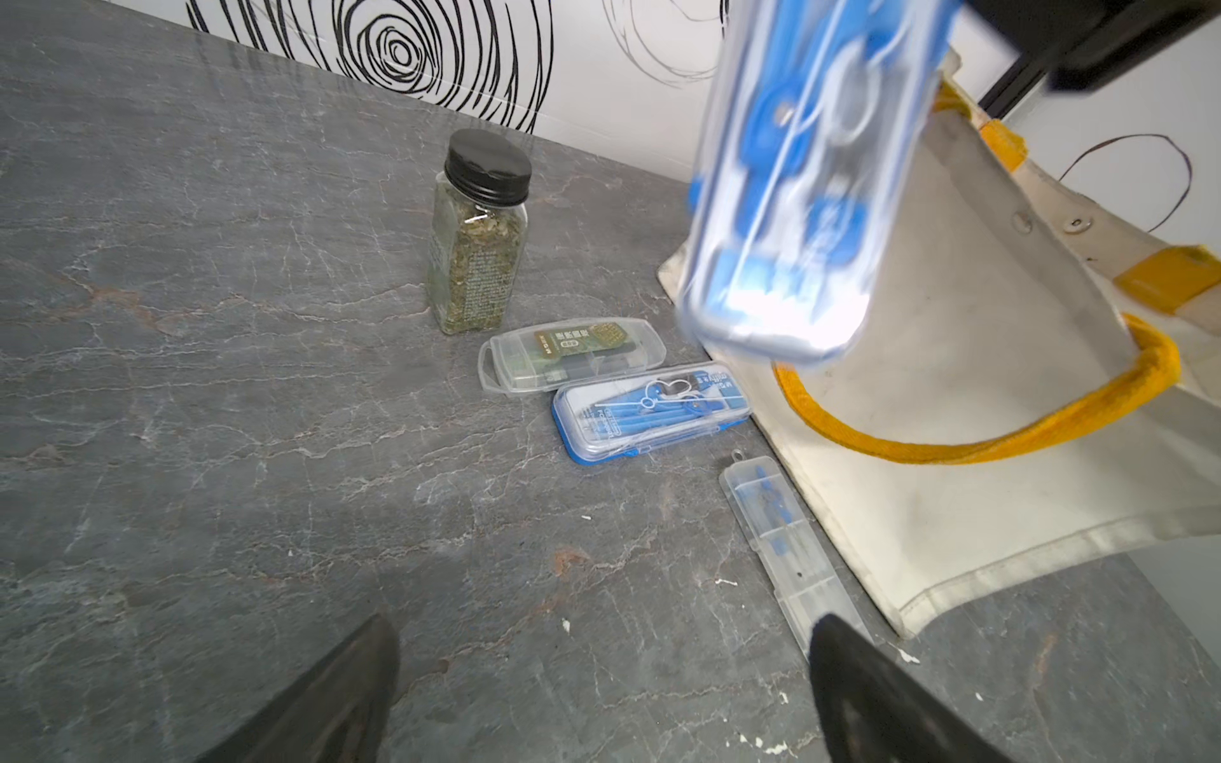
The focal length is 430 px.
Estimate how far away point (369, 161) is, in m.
0.34
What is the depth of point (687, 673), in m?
0.21
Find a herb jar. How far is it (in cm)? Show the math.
Position in the image: (477, 245)
Opposite edges: (432, 228), (525, 237)
Apparent span = √((525 - 432)² + (237 - 228)²) = 93 px
True span ≈ 5.1 cm
Distance from the camera = focal length × true span / apparent span = 430 × 5.1 / 93 = 23.6 cm
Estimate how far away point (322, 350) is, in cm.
23.6
